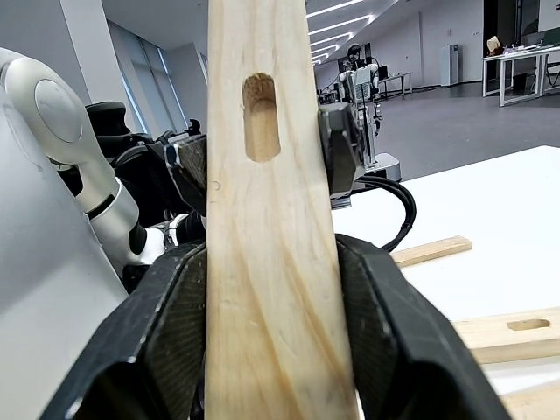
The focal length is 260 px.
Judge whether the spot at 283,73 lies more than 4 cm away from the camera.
Yes
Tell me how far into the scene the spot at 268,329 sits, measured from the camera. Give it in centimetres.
7.1 cm
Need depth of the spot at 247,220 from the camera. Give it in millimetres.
80 mm
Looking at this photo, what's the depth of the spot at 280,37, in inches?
3.8 in
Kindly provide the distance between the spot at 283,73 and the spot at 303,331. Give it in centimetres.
8.3 cm
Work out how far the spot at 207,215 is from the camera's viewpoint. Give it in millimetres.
83 mm
